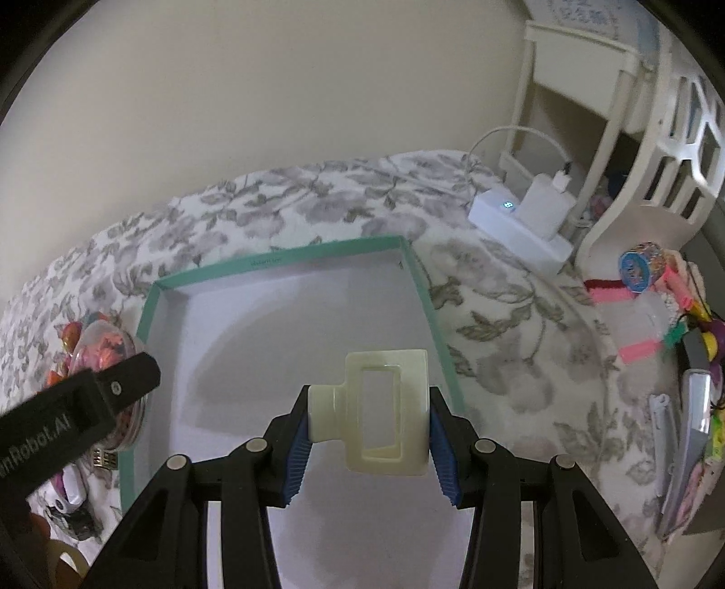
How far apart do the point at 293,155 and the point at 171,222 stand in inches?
7.98

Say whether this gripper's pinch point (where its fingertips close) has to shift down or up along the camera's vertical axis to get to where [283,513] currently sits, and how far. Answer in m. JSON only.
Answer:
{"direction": "down", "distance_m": 0.081}

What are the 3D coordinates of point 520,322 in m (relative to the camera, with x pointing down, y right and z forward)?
(0.002, 0.127, 0.207)

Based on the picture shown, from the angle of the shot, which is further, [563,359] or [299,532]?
[563,359]

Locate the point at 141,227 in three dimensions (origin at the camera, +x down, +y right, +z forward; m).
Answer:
(-0.137, -0.336, 0.295)

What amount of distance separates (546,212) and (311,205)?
24.4 centimetres

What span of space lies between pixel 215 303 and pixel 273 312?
58 mm

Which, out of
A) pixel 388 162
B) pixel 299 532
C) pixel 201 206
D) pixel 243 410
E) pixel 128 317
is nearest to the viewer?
pixel 299 532

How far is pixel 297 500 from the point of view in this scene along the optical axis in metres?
0.14

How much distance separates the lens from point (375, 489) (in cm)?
14.3

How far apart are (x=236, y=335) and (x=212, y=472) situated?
0.488 feet

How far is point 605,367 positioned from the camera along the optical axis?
0.594ft

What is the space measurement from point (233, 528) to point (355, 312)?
17.5 cm

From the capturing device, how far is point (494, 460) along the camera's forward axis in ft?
0.22

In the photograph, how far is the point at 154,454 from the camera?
0.474 feet

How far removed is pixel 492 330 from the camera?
0.668 ft

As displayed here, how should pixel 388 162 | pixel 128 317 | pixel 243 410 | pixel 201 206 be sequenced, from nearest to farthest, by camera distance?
pixel 243 410, pixel 128 317, pixel 201 206, pixel 388 162

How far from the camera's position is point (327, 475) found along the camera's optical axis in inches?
5.81

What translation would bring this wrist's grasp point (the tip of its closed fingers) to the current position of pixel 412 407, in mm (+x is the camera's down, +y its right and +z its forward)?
(-4, 16, -30)

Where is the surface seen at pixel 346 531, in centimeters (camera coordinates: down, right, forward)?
(12.4, -1.2, 12.8)

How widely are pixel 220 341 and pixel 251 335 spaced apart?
0.089ft

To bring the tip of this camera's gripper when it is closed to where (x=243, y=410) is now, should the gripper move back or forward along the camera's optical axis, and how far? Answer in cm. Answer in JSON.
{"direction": "forward", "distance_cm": 3.9}

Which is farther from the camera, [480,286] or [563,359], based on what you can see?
[480,286]

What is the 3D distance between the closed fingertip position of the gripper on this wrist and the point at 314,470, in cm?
6.7

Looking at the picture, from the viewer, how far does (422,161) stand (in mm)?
353

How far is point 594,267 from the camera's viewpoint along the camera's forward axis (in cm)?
24.1
